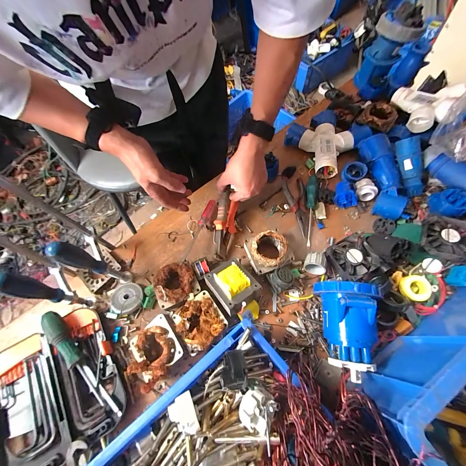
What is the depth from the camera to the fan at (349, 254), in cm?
46.2
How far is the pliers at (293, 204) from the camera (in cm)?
52.8
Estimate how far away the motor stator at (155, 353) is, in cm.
39.6
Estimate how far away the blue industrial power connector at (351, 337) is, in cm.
36.2
